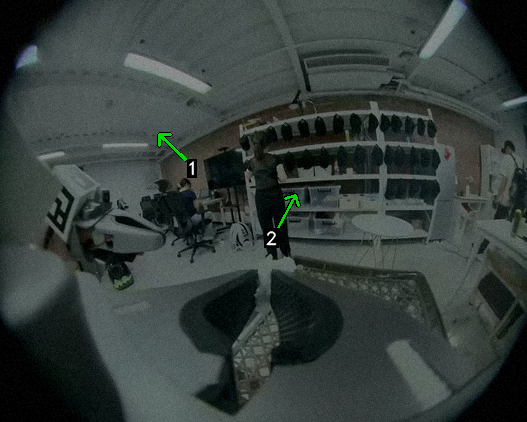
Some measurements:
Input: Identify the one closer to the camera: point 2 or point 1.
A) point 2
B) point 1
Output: A)
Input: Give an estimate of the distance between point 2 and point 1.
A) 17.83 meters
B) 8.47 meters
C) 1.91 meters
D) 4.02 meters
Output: D)
